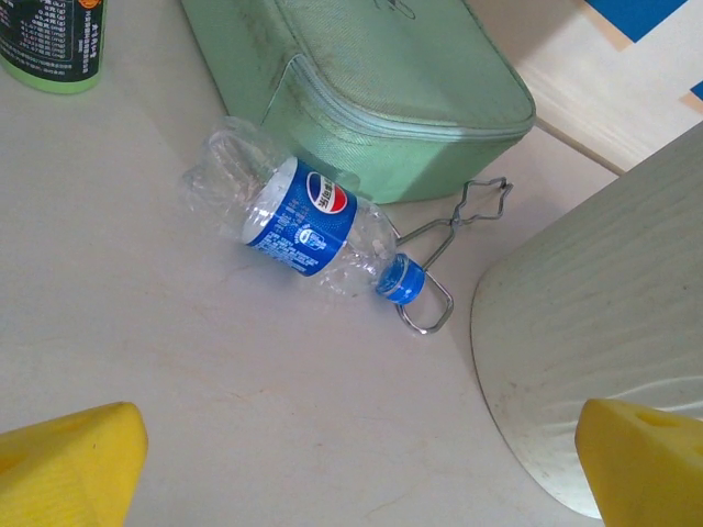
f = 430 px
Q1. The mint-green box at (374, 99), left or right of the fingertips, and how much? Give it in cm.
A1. 0.9 cm right.

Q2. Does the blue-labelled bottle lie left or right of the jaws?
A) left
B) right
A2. A

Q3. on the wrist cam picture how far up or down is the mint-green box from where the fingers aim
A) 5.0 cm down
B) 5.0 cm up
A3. B

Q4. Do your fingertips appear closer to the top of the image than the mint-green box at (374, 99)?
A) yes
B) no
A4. B

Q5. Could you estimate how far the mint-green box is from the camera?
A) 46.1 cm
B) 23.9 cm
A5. B

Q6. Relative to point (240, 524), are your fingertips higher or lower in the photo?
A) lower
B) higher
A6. B

